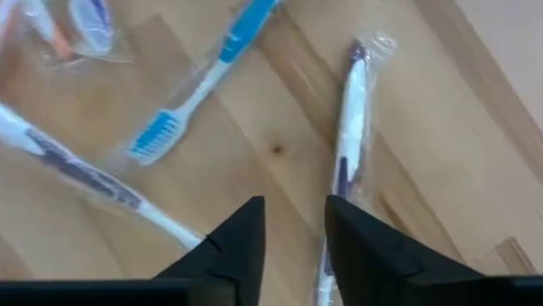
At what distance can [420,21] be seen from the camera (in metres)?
0.172

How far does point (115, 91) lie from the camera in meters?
0.169

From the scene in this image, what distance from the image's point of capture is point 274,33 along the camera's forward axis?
171 millimetres

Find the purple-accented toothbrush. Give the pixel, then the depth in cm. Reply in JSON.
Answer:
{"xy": [350, 129], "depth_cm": 16.4}

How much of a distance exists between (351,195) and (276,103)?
0.200 feet

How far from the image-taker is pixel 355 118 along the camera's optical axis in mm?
164

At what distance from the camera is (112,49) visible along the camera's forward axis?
6.63 inches

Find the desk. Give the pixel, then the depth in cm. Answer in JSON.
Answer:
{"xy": [251, 150], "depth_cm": 17.1}

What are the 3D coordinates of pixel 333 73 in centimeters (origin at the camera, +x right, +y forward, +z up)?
(3.2, 17.2, 4.1)

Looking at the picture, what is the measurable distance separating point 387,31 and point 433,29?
0.024 metres

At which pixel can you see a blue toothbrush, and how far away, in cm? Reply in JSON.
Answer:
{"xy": [242, 31], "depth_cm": 15.8}

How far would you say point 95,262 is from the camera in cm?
17.1

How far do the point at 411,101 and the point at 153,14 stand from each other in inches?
5.55

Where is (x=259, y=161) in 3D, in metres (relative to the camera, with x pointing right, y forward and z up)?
(-0.006, 0.172, -0.004)

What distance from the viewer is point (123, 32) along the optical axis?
0.169 m

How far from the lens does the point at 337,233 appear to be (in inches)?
3.53

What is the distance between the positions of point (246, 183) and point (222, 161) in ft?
0.056
